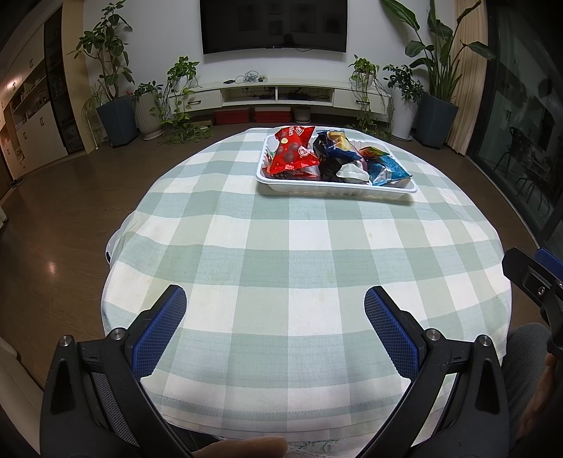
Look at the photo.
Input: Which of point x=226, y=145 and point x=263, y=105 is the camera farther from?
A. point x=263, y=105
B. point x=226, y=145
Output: A
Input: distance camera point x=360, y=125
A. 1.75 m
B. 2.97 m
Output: A
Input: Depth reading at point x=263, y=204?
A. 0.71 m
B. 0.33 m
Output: B
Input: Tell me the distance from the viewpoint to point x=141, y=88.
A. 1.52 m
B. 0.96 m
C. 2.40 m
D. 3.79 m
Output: A
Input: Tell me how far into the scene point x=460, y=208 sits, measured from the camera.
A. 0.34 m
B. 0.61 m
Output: A
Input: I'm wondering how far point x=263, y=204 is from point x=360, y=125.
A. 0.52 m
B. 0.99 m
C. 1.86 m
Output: C
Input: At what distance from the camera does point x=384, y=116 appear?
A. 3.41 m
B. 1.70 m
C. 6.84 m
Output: B
